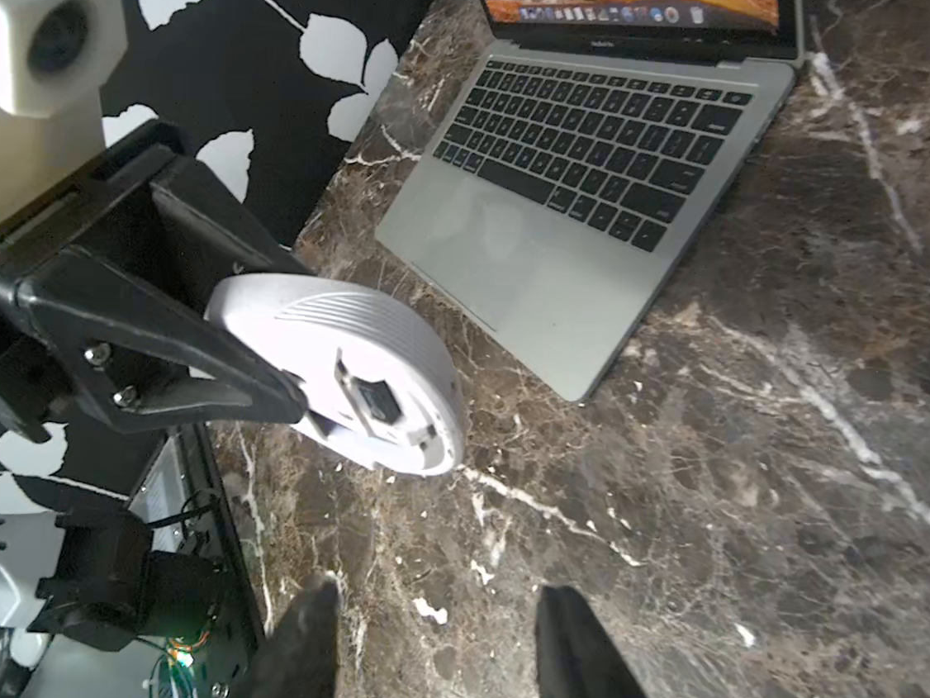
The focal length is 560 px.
Could you tell me how far to the left or right the silver laptop at column 571, row 161 is from the fingers in cm? Answer: 9.9 cm right, more or less.
